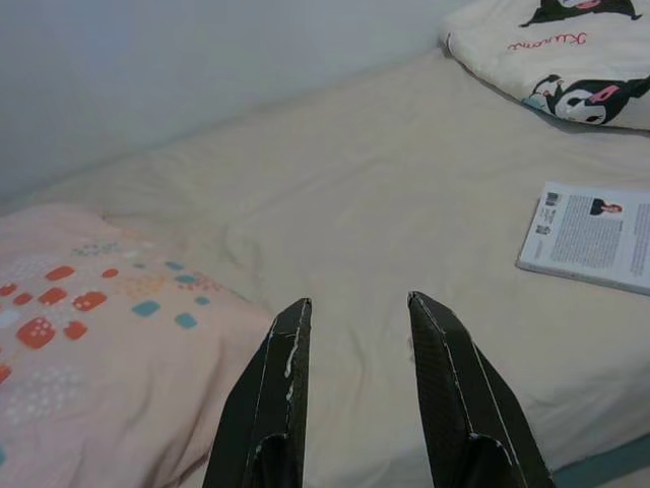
<question>How far away does pixel <353, 375> sit from the point where this was shot? Answer in a sentence.</question>
<answer>The distance from the camera to pixel <353, 375> comes out to 46.5 centimetres.</answer>
<question>Estimate the true distance between pixel <362, 405> and pixel <318, 147>. Tell me briefly.</question>
<answer>Straight-line distance, pixel <362, 405> to pixel <318, 147>: 54.0 centimetres.</answer>
<question>Depth comparison between pixel <267, 83> and pixel <318, 147>: which is farther? Answer in a sentence.</question>
<answer>Looking at pixel <267, 83> and pixel <318, 147>, the one further back is pixel <267, 83>.</answer>
<question>Could you estimate how far pixel <92, 138> is from the camera? Answer in a sentence.</question>
<answer>In camera coordinates, pixel <92, 138> has a depth of 94.1 centimetres.</answer>
<question>What's nearer the camera in this picture, pixel <99, 119> or pixel <362, 405>? Answer in a sentence.</question>
<answer>Weighing pixel <99, 119> against pixel <362, 405> for camera distance, the nearer is pixel <362, 405>.</answer>
